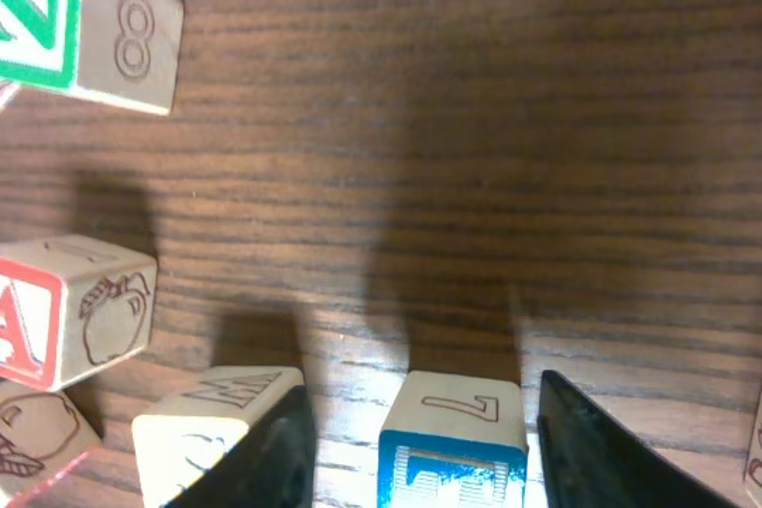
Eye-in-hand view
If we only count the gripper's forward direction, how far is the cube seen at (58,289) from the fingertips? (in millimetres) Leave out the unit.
18
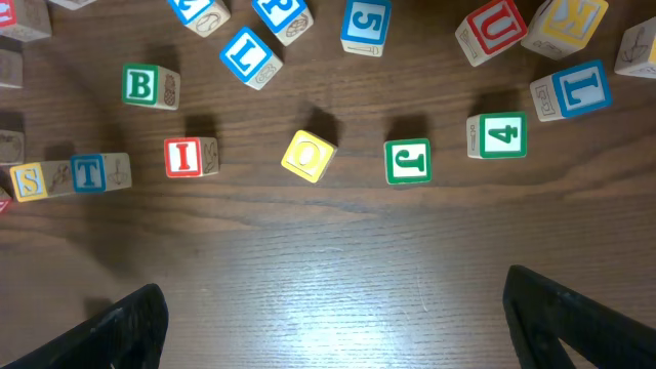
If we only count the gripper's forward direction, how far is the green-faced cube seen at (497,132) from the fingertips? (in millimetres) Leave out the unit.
141
